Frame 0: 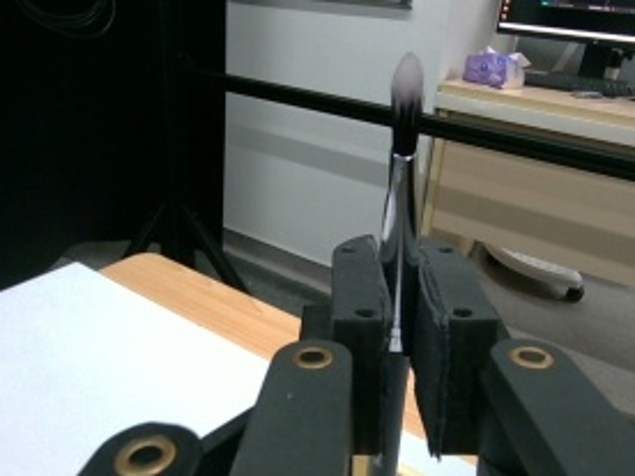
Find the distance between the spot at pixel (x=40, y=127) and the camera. 1.35 m.
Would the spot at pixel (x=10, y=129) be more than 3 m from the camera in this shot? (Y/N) N.
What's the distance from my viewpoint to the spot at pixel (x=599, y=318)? 1.67 m.
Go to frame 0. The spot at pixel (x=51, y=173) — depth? 1.40 m.
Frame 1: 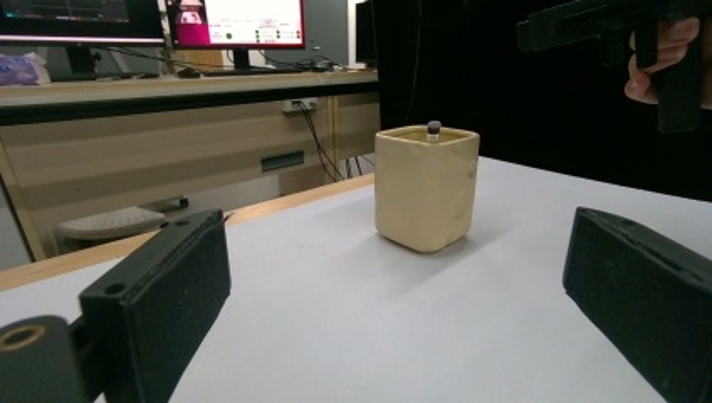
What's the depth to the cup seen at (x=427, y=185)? 0.32 m.
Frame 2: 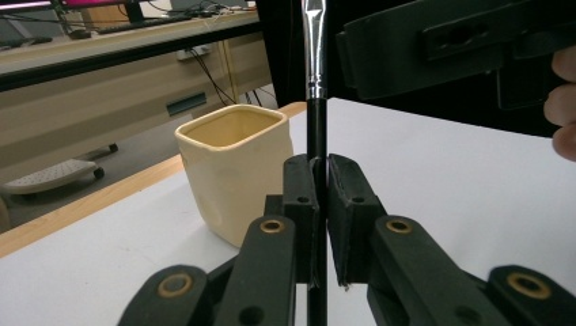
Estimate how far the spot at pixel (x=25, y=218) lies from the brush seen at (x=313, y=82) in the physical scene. 1.89 m.
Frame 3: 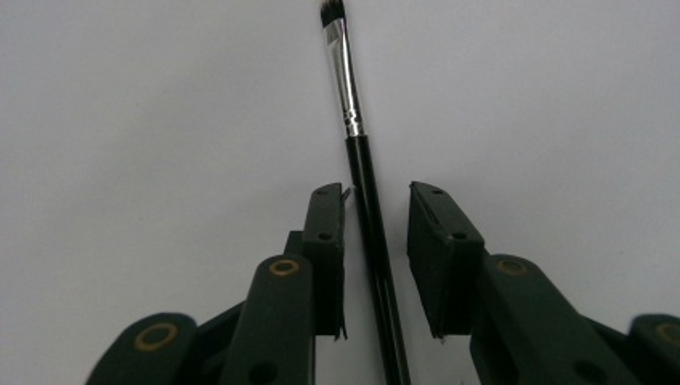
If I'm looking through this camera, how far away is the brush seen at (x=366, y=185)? 0.11 m.
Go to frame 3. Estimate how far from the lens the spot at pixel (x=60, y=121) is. 0.13 m.
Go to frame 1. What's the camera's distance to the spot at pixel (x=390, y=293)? 0.30 m.
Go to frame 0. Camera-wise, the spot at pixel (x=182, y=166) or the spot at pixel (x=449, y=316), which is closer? The spot at pixel (x=449, y=316).
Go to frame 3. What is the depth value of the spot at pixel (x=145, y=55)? 0.13 m.
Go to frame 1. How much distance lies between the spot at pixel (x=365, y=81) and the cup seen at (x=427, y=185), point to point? 1.25 m.
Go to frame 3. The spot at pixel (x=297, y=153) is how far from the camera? 0.12 m.
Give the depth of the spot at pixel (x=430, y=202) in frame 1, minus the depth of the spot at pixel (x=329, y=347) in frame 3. 0.21 m.
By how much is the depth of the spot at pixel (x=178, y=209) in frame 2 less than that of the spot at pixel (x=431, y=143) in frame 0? 1.07 m.
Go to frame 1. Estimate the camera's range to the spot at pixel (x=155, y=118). 1.26 m.
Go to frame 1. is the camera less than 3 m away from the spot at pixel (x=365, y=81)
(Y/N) Y.
